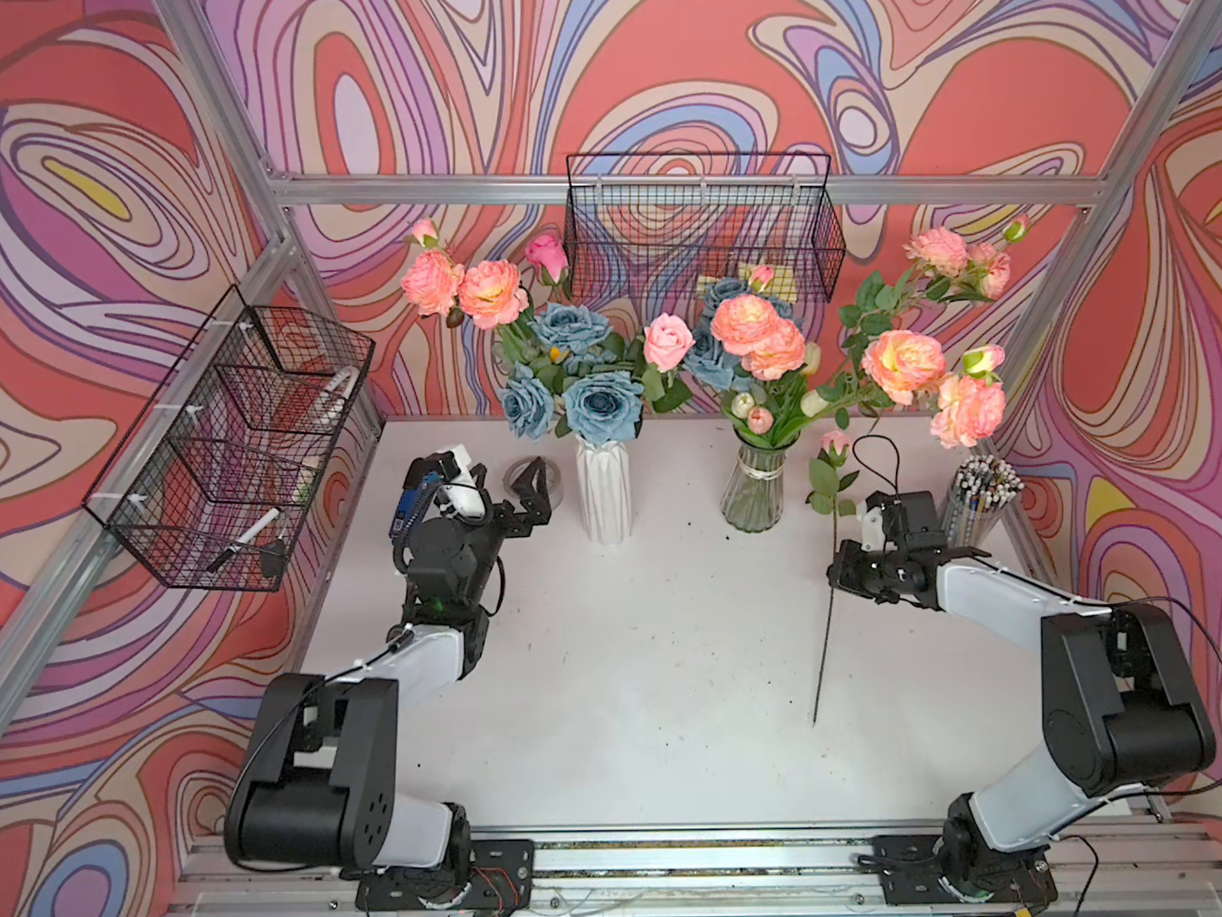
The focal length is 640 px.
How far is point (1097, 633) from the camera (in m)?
0.486
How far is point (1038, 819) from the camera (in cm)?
56.9
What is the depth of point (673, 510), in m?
1.087
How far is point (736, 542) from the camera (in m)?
1.055
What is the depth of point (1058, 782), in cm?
52.8
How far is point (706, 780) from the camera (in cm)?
82.4
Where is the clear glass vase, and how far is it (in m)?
(753, 498), 1.020 m
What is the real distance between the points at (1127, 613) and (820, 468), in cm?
55.3
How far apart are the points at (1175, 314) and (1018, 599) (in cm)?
52.9
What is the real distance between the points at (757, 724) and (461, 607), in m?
0.430
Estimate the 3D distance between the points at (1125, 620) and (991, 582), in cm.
11.5
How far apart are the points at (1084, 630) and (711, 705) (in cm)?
50.6
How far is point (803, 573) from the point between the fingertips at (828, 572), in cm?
5.9
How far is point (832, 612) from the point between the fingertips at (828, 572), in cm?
6.4
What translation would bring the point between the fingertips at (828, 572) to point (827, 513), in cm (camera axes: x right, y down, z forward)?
1.0, -8.6, 4.2
